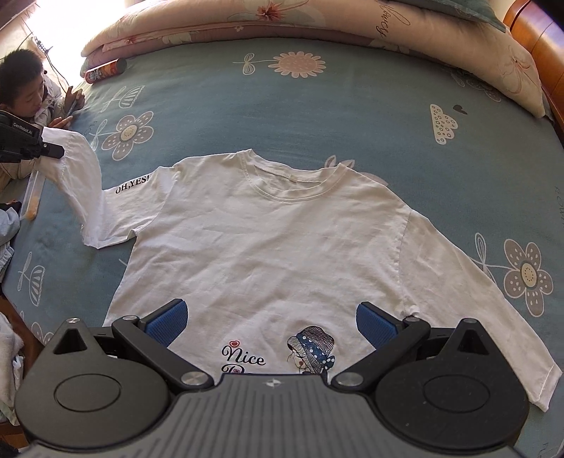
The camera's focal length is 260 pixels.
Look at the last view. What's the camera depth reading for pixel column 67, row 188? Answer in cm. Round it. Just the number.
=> 28
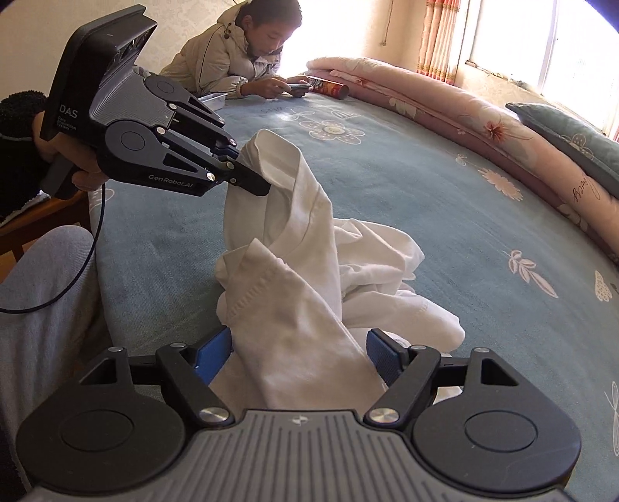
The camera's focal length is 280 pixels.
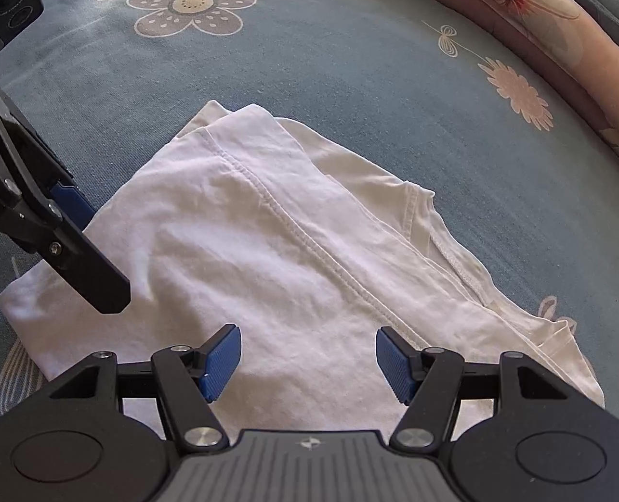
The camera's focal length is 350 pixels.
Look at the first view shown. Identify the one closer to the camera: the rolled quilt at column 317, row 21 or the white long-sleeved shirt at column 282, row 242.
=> white long-sleeved shirt
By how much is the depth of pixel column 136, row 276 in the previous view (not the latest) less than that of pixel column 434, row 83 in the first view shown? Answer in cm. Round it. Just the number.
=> 22
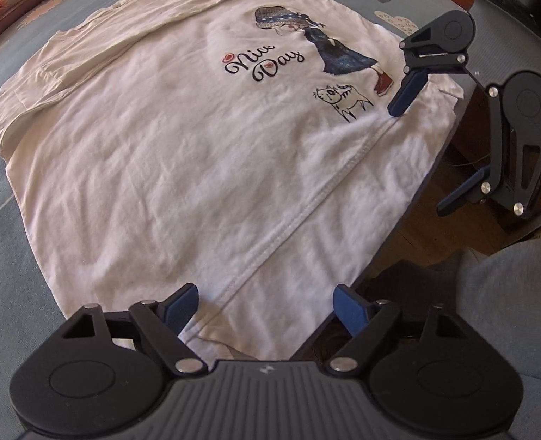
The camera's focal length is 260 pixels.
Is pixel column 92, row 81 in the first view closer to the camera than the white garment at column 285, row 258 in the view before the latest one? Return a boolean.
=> False
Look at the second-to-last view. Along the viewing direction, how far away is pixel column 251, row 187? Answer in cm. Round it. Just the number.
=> 24
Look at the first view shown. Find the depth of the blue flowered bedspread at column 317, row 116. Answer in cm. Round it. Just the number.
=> 49
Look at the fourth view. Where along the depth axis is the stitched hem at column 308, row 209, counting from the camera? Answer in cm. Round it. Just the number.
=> 18
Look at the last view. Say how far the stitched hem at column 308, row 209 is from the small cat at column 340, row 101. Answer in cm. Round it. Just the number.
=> 11
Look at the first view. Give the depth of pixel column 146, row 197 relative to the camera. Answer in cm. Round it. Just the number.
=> 47
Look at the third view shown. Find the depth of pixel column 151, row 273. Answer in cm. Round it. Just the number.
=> 20
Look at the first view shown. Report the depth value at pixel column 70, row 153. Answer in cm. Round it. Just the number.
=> 27
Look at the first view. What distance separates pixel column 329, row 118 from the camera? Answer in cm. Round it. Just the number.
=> 49
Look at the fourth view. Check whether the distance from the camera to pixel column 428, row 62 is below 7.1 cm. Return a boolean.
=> False
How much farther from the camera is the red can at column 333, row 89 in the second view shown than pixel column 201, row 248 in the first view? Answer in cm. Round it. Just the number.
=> 56
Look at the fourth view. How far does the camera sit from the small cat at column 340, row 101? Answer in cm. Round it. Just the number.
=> 21
